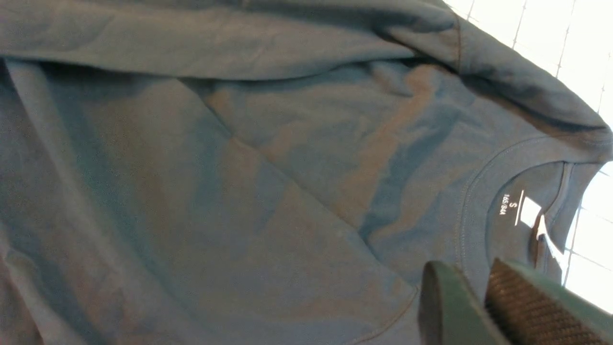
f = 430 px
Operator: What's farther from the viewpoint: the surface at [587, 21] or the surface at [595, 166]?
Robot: the surface at [587, 21]
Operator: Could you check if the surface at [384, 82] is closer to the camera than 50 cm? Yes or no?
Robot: yes
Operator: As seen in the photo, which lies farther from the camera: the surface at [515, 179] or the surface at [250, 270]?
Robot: the surface at [515, 179]
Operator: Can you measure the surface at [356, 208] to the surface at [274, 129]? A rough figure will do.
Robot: 8 cm
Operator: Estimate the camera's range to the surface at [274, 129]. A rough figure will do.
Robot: 31 cm
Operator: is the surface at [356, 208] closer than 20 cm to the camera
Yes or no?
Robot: no
